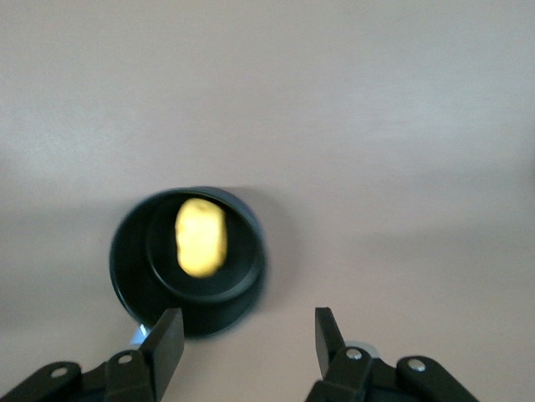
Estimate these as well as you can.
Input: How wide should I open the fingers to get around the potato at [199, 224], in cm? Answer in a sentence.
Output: To grasp the potato at [199, 224], the gripper must open about 6.1 centimeters.
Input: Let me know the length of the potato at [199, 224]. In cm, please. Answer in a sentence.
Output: Tip to tip, the potato at [199, 224] measures about 9.6 centimeters.
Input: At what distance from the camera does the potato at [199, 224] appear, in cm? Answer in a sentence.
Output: The camera sees the potato at [199, 224] at a depth of 38.6 centimeters.
